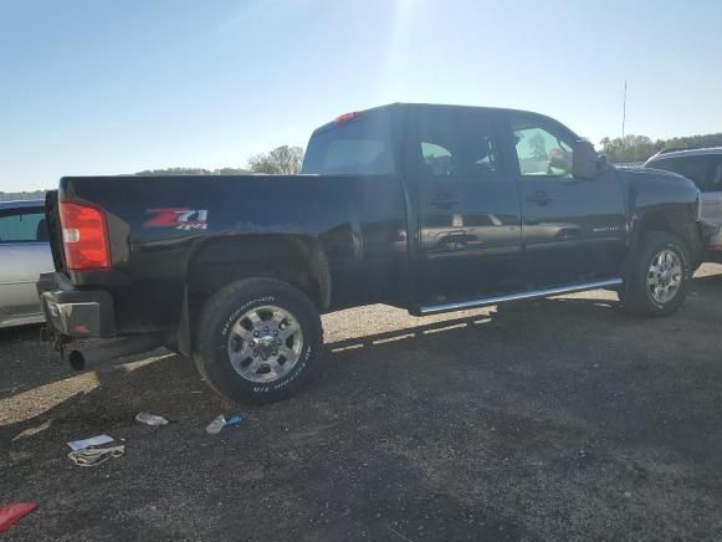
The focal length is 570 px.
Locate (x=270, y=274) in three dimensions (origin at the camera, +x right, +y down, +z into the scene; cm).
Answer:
(-67, 2, 423)

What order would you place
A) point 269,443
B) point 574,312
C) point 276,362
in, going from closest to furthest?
point 269,443 < point 276,362 < point 574,312

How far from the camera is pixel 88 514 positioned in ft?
8.88

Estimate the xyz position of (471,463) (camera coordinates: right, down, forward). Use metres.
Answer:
(0.59, 1.03, 3.02)

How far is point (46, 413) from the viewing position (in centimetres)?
408

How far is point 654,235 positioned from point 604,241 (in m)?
0.86

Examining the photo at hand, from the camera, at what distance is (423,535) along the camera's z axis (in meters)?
2.39

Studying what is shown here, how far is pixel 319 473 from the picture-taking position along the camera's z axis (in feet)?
9.84

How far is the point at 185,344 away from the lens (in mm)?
3815

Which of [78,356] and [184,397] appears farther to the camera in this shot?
[184,397]

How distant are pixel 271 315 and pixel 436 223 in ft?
5.05

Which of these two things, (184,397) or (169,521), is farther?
(184,397)

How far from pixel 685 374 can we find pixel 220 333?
3460 mm

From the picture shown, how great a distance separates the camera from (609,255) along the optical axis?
5786 mm

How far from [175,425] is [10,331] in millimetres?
4349

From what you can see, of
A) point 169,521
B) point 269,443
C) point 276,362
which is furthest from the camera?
point 276,362

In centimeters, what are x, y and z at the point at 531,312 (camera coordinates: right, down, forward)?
(201, 49, 670)

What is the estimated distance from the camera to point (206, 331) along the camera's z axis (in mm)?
3766

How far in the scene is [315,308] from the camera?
4.14 metres

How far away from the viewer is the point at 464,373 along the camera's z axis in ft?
14.9

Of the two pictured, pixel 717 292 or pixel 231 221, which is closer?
pixel 231 221

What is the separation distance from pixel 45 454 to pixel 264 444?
1.30 m

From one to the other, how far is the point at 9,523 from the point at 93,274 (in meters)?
1.43
